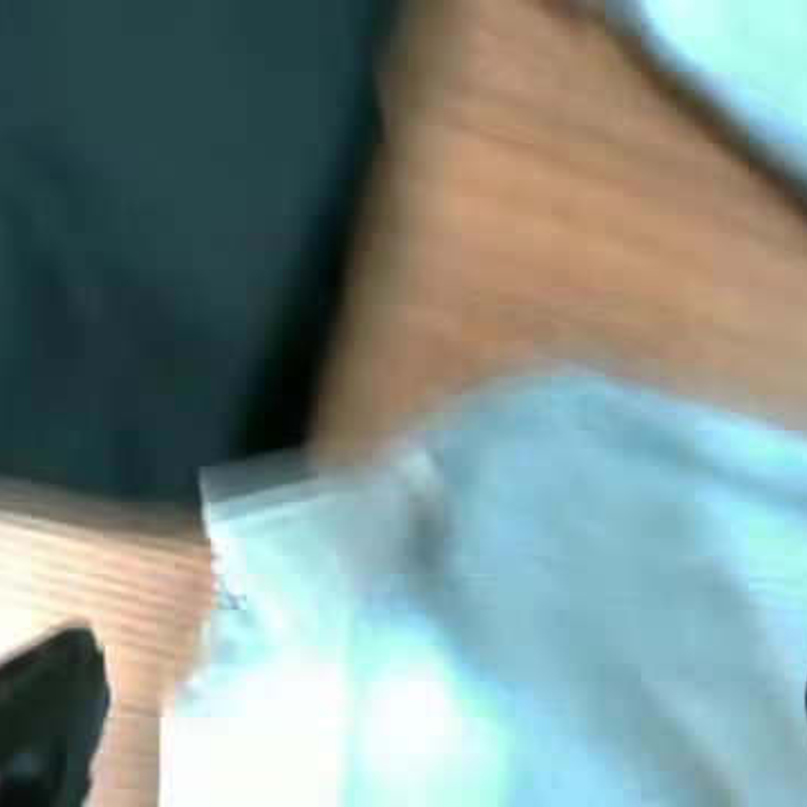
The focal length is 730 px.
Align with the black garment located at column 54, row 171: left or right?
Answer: My answer: left.
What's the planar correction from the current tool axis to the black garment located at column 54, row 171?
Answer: It's 62 mm left and 55 mm up.
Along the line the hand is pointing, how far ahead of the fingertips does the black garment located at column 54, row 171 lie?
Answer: 45 mm more.
